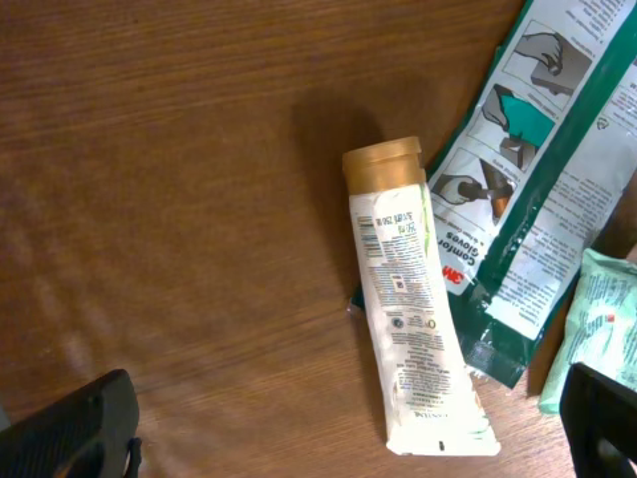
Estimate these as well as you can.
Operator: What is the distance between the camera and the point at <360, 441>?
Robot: Its depth is about 304 millimeters.
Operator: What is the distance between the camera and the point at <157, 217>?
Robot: Its depth is about 278 millimeters.
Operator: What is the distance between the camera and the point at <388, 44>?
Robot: Its depth is about 279 millimeters.
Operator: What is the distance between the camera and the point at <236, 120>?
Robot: Its depth is about 276 millimeters.
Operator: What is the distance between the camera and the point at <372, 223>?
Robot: Its depth is about 246 millimeters.
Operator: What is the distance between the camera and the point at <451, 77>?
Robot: Its depth is about 285 millimeters.
